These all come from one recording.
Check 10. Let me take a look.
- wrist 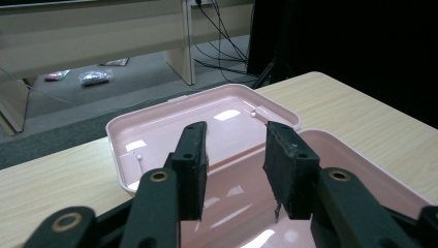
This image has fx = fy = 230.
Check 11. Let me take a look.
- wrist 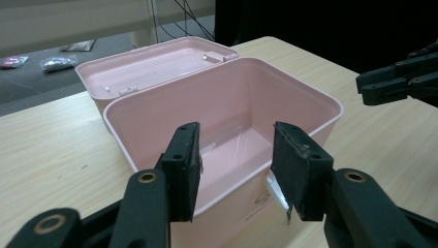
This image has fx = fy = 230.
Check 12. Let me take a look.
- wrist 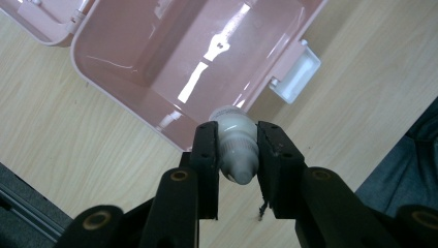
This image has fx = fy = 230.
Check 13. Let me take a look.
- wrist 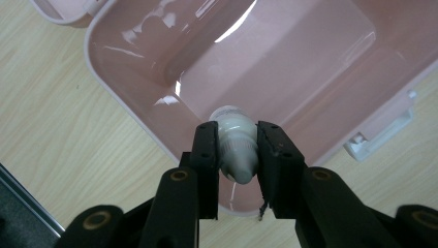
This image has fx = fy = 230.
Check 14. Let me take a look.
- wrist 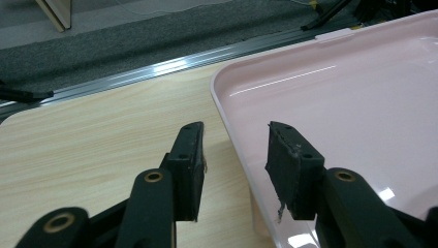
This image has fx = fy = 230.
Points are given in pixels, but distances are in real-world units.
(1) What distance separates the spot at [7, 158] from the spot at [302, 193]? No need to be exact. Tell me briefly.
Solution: approx 29 centimeters
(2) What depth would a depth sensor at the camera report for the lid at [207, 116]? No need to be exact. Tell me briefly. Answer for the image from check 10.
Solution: Roughly 34 centimeters.
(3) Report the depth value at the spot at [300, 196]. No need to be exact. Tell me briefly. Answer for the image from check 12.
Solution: 8 centimeters or so.
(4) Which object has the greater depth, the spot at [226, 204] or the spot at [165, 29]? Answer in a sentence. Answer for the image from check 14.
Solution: The spot at [165, 29] sits farther back.
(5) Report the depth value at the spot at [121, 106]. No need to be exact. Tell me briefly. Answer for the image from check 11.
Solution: Approximately 24 centimeters.
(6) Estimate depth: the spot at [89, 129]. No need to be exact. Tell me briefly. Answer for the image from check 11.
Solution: Roughly 38 centimeters.
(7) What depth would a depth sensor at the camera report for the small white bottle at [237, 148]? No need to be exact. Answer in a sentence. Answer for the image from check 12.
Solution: The depth is 9 centimeters.
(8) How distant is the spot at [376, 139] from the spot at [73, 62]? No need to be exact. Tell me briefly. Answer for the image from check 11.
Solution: 205 centimeters or so.
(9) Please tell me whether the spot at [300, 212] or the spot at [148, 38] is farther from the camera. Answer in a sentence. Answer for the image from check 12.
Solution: The spot at [148, 38] is deeper.
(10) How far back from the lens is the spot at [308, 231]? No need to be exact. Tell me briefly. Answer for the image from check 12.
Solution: 7 centimeters or so.
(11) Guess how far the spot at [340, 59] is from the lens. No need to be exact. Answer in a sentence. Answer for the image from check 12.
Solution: The spot at [340, 59] sits about 29 centimeters away.
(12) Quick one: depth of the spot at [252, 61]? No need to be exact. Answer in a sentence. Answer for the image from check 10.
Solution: The spot at [252, 61] sits about 156 centimeters away.
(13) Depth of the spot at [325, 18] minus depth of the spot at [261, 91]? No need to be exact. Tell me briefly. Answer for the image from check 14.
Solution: About 98 centimeters further away.
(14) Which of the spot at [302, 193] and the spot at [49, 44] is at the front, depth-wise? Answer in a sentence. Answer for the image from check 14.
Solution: Pretty sure it's the spot at [302, 193].
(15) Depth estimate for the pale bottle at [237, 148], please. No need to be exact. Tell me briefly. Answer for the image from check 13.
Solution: 9 centimeters from the camera.
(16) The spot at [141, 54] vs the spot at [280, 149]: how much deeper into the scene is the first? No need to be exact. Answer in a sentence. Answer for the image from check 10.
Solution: Depth difference is 138 centimeters.
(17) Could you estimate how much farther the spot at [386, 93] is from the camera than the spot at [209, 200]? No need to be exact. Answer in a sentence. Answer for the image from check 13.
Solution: The spot at [386, 93] is farther by 5 centimeters.
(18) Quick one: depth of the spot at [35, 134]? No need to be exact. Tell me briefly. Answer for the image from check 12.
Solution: Close to 34 centimeters.
